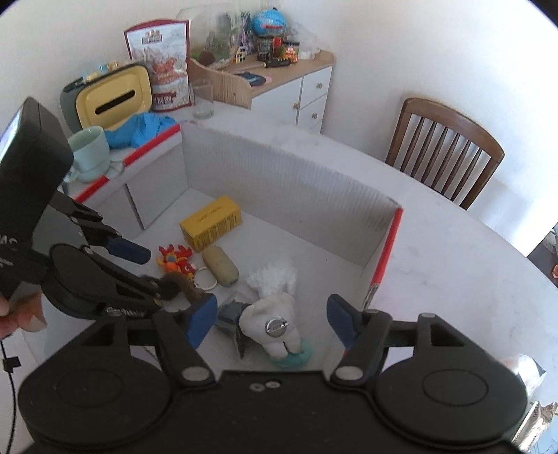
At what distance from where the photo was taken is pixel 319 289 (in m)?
0.286

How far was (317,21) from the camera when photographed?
30.99 inches

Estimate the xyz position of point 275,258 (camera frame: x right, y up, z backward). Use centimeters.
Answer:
(0.3, -2.3, -30.9)

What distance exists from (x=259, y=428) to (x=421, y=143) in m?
1.112

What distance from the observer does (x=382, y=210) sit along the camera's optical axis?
23.5 centimetres

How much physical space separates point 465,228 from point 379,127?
31.37 inches

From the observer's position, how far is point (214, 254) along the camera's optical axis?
283 mm

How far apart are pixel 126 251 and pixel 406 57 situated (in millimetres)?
1086

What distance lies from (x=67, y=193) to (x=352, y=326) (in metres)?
0.475

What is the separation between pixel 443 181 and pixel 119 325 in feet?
3.872

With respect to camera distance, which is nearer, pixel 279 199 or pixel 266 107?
pixel 279 199

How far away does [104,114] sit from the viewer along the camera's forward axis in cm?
40.8

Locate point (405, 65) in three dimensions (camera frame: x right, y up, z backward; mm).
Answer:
(514, 670, -748)

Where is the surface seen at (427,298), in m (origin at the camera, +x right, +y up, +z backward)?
(0.198, -0.077, -0.286)

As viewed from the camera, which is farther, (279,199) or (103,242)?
(279,199)

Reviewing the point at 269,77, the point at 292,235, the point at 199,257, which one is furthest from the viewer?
the point at 269,77

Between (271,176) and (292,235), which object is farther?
(292,235)

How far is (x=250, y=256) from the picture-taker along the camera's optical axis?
0.308 meters

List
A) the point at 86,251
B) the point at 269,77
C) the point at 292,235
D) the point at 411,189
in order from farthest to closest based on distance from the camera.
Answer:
the point at 269,77 > the point at 411,189 > the point at 292,235 > the point at 86,251

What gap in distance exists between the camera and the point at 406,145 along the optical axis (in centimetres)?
91.2

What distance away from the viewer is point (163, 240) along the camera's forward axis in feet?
1.030

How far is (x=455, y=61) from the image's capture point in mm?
612
